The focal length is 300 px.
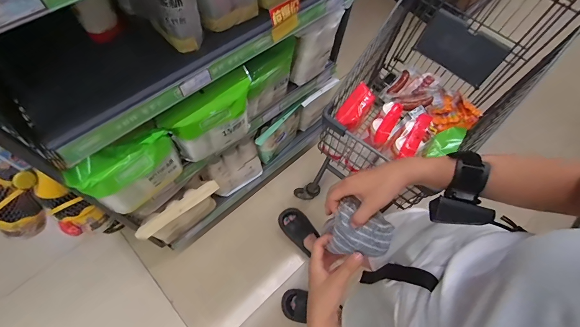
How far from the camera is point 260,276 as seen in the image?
4.086 feet

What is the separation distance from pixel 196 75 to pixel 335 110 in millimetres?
414

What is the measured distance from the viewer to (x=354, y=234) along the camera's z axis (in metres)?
0.428

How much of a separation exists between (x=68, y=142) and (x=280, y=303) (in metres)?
0.939

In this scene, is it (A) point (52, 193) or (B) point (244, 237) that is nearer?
(A) point (52, 193)

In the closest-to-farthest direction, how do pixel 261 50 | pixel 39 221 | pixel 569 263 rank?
pixel 569 263 < pixel 261 50 < pixel 39 221

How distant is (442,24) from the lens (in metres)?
1.031

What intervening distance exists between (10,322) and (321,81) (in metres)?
1.442

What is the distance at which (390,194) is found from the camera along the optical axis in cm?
38.8

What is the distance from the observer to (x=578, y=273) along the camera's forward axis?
19.8 cm

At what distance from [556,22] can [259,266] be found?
130.3cm

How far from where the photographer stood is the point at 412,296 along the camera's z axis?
40.9 cm

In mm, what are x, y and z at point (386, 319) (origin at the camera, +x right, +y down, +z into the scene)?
(149, 240, 462)

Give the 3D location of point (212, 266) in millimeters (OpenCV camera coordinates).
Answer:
(-326, 436, 1264)

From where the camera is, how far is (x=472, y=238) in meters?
0.406

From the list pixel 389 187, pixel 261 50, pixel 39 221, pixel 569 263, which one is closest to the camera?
pixel 569 263

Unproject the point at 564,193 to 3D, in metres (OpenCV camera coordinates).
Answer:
(0.286, 0.031, 0.312)

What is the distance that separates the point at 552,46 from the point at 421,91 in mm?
377

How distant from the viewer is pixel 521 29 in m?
0.918

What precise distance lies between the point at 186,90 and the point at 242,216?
2.660 feet

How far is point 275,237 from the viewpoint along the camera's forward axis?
51.44 inches

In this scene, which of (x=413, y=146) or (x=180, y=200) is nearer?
(x=413, y=146)

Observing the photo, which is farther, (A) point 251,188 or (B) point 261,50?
(A) point 251,188
